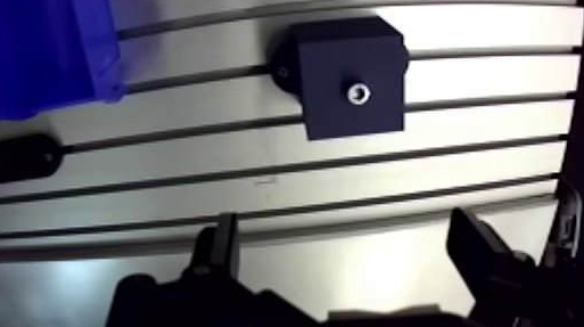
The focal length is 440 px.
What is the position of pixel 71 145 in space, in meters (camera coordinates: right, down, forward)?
(-0.220, -0.019, 0.397)

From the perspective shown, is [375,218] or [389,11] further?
[375,218]

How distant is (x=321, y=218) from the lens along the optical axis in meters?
0.449

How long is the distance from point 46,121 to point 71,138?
0.031 m

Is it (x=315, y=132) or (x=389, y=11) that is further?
(x=389, y=11)

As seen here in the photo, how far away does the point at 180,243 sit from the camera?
454mm

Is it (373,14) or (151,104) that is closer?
(373,14)

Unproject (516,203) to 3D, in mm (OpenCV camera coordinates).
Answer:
(259, 45, 455)

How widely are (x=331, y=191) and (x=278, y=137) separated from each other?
0.265 feet

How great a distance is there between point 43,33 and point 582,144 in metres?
1.904

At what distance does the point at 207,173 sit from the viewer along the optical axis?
0.422m

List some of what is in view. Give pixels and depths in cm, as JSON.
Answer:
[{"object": "dark cube-shaped block", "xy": [348, 75], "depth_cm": 30.0}]

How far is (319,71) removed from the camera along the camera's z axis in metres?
0.297

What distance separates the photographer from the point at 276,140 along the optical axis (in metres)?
0.400

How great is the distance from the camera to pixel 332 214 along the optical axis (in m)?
0.448

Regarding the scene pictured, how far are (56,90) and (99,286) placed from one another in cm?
24.8

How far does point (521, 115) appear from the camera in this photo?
402mm

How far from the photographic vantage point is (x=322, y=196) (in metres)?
0.434
